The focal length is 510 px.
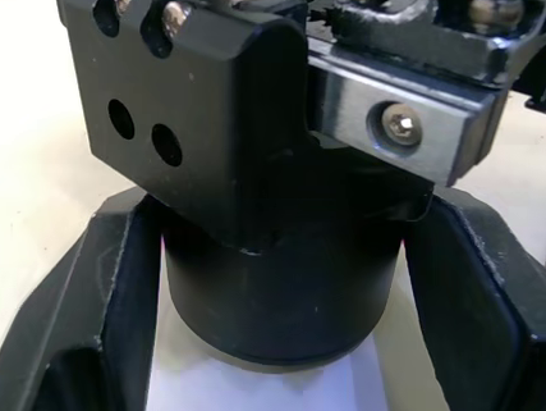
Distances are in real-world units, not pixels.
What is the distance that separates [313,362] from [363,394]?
11 millimetres

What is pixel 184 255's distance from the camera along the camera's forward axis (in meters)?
0.085

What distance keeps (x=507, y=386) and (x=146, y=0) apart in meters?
0.065

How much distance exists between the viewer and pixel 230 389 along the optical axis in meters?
0.096

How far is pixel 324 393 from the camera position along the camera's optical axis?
0.316 ft

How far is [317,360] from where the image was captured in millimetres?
97

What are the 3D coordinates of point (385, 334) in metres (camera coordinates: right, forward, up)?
(0.023, 0.105, -0.026)

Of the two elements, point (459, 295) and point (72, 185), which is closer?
point (459, 295)

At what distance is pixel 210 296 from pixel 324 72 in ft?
0.144

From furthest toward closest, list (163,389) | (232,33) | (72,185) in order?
1. (72,185)
2. (163,389)
3. (232,33)

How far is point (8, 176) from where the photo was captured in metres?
0.139

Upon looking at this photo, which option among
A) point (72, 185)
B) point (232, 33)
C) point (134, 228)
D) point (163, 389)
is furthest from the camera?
point (72, 185)

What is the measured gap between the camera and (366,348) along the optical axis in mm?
103

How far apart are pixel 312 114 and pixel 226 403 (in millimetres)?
60

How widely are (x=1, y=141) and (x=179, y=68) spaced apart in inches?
4.74

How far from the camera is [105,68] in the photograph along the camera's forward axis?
0.067m

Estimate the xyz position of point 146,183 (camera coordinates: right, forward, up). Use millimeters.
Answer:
(-18, 72, 3)

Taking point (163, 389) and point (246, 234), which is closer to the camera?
point (246, 234)

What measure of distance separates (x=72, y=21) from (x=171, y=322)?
0.196 ft

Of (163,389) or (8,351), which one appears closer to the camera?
(8,351)

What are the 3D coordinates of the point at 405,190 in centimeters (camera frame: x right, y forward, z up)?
(1.9, 7.5, 0.2)

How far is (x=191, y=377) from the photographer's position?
3.80 inches

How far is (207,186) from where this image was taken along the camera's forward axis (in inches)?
2.49
